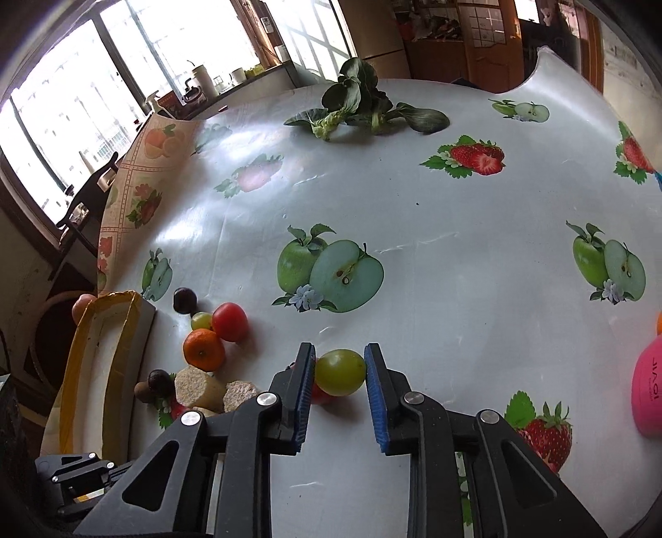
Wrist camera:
Between pixel (443,104) and the green grape seen at (339,371), the one more in the foreground is the green grape seen at (339,371).
The camera depth at pixel (476,195) is 19.1 cm.
Measured from the camera, pixel (343,364) is 11.7 cm away.
Pixel (296,302) sits 20.0 cm from the camera.
The depth gap between pixel (301,483) and the farther pixel (493,162) is 7.8 cm.
The range from the camera to pixel (165,351) is 22.1 cm.
The segment joining pixel (443,104) and the green grape seen at (339,371) has a length of 36.2 cm.
Taking depth into account, pixel (343,364) and pixel (476,195) are 18.3 cm apart.
